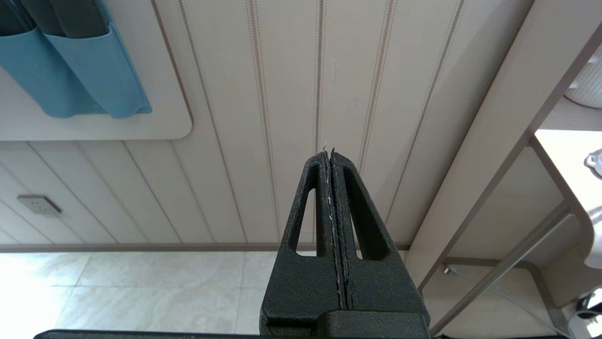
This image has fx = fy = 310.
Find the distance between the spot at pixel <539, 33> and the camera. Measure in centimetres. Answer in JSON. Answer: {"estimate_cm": 47.8}
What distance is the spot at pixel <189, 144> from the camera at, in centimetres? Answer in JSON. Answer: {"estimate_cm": 75.9}
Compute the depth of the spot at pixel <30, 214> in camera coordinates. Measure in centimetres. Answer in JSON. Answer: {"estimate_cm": 99.5}
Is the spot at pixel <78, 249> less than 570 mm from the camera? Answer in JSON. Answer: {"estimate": false}
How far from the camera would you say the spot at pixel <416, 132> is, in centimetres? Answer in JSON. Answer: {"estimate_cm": 72.7}
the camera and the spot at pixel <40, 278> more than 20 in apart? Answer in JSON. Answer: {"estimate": true}
